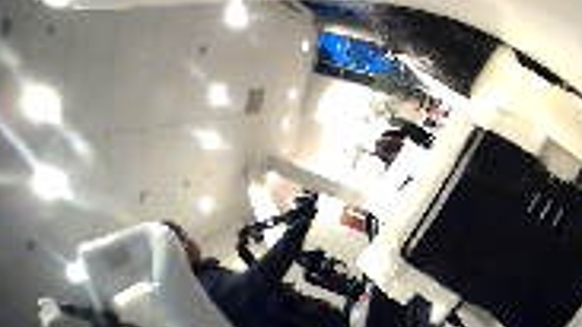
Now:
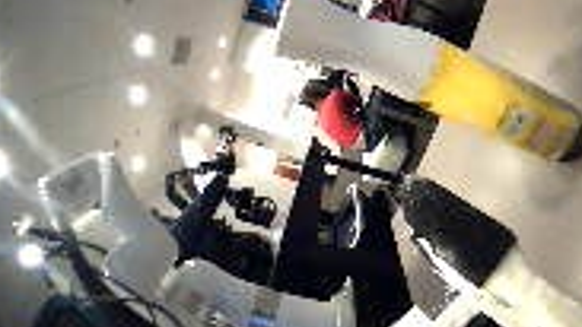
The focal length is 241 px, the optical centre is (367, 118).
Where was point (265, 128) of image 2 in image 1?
[335, 179]
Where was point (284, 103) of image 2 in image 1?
[353, 153]
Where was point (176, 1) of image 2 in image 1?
[249, 54]
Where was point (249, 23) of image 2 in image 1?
[319, 76]
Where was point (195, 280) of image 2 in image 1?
out of view
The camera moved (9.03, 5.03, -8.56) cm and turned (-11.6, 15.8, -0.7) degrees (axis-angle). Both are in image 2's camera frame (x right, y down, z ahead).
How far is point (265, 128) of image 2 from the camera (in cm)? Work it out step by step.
Same point in image 1: (335, 179)
Lens distortion: small
With the camera's turn undone = (335, 179) rotated by (11.6, -15.8, 0.7) degrees = (264, 131)
Shift in y = 131 - 128 = 3 px, too small to triangulate
Depth ≈ 627.6 cm
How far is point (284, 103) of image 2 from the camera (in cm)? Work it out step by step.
Same point in image 1: (353, 153)
Lens distortion: small
With the camera's turn undone = (353, 153) rotated by (11.6, -15.8, 0.7) degrees = (283, 104)
Shift in x = 283 - 284 = -1 px, too small to triangulate
Depth ≈ 630.5 cm
